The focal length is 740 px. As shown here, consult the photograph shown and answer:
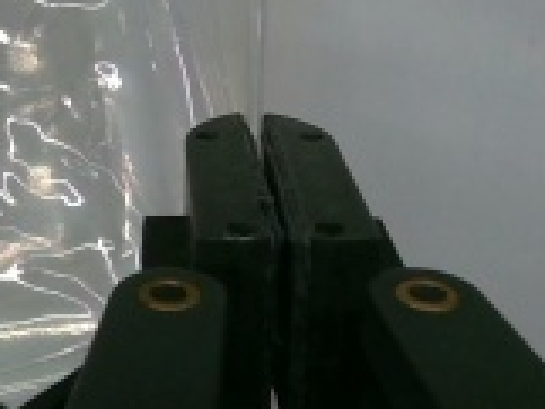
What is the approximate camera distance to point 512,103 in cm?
14.5

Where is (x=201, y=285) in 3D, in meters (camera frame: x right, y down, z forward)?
(-0.007, 0.008, 0.073)

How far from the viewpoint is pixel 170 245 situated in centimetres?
8.8

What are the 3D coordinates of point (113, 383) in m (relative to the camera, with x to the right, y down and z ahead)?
(-0.013, 0.014, 0.059)

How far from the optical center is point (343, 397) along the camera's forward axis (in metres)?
0.082

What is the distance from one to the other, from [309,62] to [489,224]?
0.044 m

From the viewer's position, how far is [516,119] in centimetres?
14.3

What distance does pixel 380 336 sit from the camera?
0.071 meters

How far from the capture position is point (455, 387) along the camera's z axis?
0.201 ft

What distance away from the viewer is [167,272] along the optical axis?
0.246 ft

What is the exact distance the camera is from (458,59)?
0.148 m

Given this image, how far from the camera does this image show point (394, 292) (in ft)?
0.243

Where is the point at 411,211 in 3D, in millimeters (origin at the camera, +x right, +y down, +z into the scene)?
(24, 1, 135)
